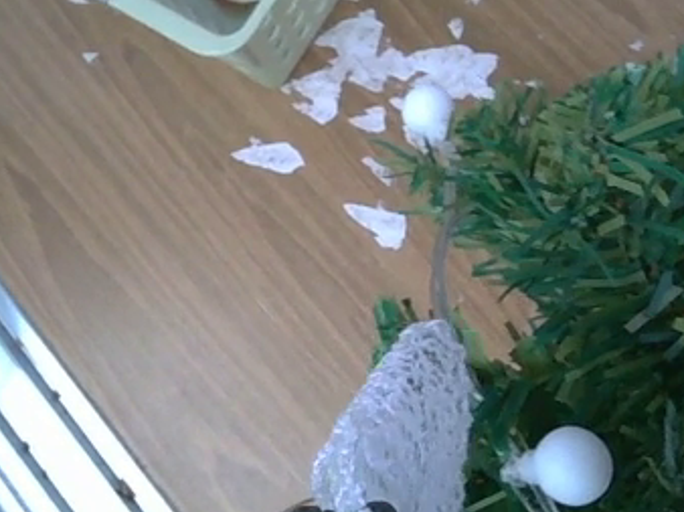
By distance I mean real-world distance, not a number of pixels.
The estimated distance from pixel [88, 94] to pixel [9, 81] is 5 centimeters.
Of pixel [474, 148] and pixel [88, 94], the one with the larger depth is pixel [88, 94].
The segment joining pixel [409, 39] and pixel [474, 148] has a length of 21 centimeters.
The distance of pixel [345, 280] from pixel [92, 478] is about 16 centimeters.
From the viewpoint of this photo, pixel [409, 39] is 40 centimeters away.
From the lens, pixel [92, 478] is about 40 centimeters away.
From where the picture was taken, pixel [9, 81] is about 43 centimeters away.
Relative to the camera, pixel [150, 393] sits at a depth of 40 centimeters.
